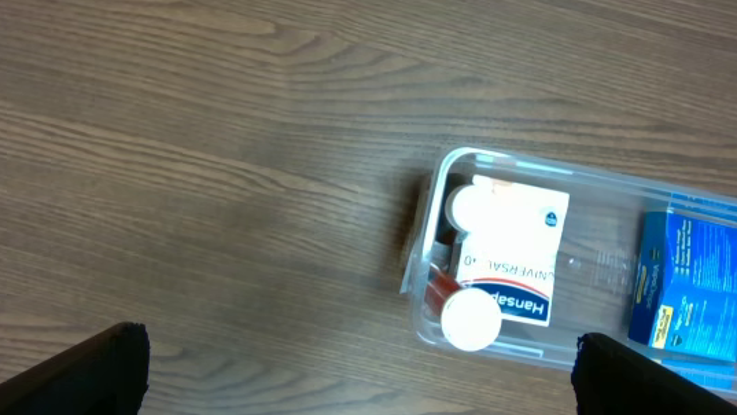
Query: If the blue box at <695, 260> is the target, which direction of camera turn would correct the aim, left or right?
1. right
2. left
Result: 1
Query: Stitching this image onto the right end of a panorama, would the blue box at <695, 260> sit nearer the stitch line than the far edge?
1. no
2. yes
Result: 1
